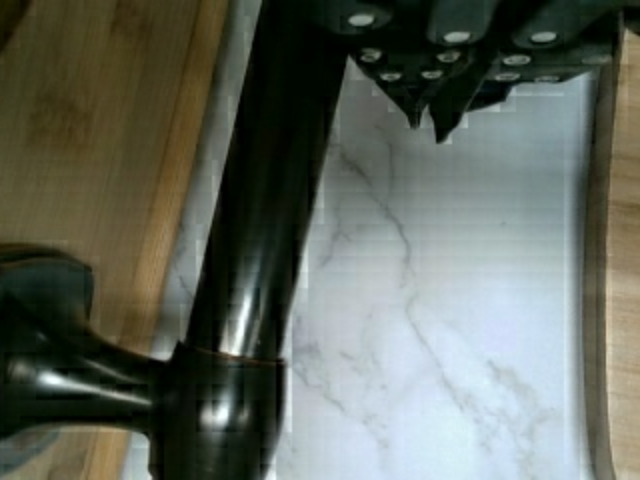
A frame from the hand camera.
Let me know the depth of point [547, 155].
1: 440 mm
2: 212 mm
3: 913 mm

2

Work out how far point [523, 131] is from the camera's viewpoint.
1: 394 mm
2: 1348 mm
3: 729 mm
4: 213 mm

4

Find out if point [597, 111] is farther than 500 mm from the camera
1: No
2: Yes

1

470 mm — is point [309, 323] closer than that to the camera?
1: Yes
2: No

1

